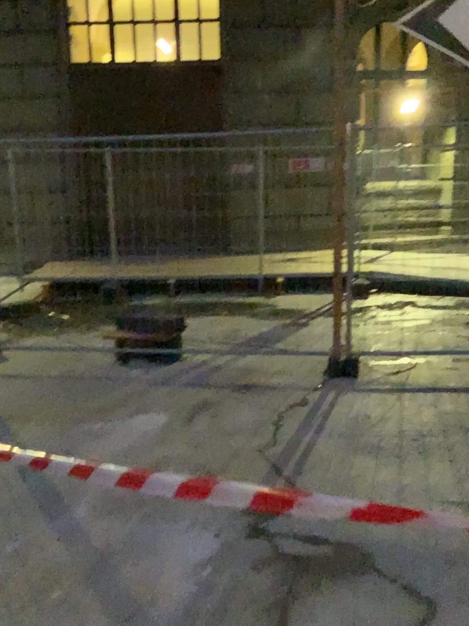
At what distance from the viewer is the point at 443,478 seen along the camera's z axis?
4110 mm

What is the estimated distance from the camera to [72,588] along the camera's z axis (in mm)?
2980

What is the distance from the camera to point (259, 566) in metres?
3.14

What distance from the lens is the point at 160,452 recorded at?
4.55m

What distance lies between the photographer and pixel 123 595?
2916 mm

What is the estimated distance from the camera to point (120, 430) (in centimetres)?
487

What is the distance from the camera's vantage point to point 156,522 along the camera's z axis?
3.63 meters

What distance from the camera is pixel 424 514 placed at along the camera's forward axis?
358 centimetres
